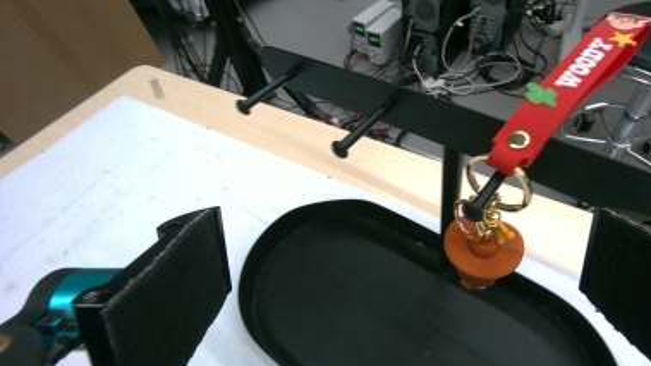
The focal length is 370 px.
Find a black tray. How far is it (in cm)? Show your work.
Position in the image: (395, 342)
Edges: (241, 304), (574, 309)
Size in pixels = sqrt((574 - 241)^2 + (309 - 304)^2) = 333 px
Real size: about 25.9 cm
Distance = focal length * real size / size in pixels = 370 * 25.9 / 333 = 28.8 cm
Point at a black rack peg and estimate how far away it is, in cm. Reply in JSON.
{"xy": [246, 103], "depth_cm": 19.8}
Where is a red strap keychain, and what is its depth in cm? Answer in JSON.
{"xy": [483, 243], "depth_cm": 19.3}
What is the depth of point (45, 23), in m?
1.407
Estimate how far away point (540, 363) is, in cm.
27.1
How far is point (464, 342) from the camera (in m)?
0.287
